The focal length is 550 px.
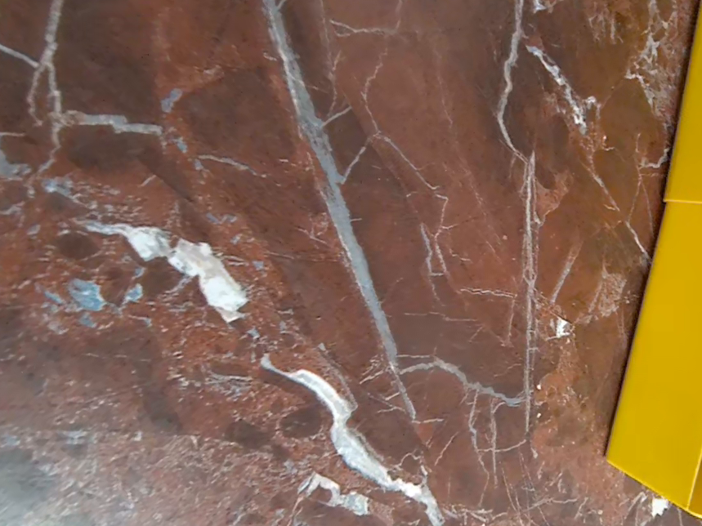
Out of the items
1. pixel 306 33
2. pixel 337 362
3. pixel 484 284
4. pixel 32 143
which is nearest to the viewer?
pixel 32 143

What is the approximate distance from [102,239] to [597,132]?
9.29 inches

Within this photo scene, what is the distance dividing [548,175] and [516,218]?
30mm

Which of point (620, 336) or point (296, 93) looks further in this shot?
point (620, 336)

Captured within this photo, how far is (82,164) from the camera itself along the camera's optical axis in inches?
7.52

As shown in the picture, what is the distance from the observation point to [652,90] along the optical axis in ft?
0.965

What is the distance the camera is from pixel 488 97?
24.9 centimetres

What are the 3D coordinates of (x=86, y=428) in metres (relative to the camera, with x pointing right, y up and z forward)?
(-0.083, -0.051, 0.201)

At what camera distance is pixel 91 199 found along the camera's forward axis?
7.60 inches

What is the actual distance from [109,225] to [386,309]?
0.107 m

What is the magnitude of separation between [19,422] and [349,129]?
0.467 ft

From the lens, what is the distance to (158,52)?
0.640 ft

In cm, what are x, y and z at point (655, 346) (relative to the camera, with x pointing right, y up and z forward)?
(18.0, -4.6, 29.6)

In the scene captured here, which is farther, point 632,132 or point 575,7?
point 632,132

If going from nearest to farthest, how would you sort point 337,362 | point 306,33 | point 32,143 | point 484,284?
point 32,143, point 306,33, point 337,362, point 484,284

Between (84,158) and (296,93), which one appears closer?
(84,158)

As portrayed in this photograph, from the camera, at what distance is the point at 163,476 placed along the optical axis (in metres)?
0.213

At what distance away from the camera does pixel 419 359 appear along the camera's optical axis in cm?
25.2

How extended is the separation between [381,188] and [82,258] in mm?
107

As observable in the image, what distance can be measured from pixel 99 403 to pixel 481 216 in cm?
16.6

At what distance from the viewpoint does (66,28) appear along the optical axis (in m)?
0.185

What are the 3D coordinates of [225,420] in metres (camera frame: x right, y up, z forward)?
(-0.044, -0.055, 0.220)

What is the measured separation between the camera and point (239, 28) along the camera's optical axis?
0.203 meters
